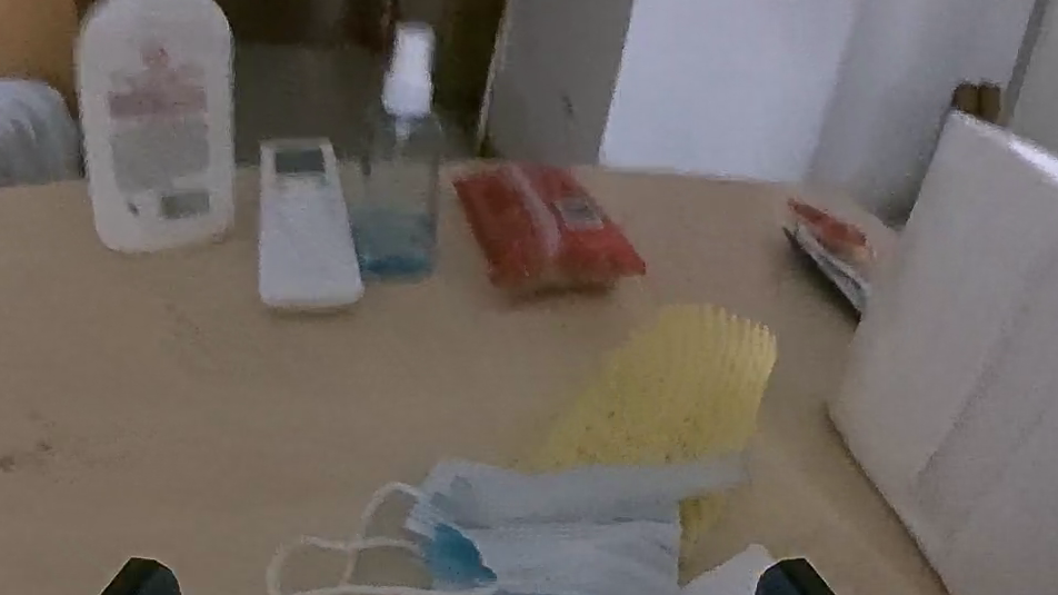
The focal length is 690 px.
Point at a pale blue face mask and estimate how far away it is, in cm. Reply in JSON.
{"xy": [581, 542], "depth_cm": 19.3}
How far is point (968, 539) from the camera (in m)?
0.218
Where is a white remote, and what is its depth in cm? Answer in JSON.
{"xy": [309, 270], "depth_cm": 32.1}
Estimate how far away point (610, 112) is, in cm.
159.1
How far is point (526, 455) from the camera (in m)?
0.267
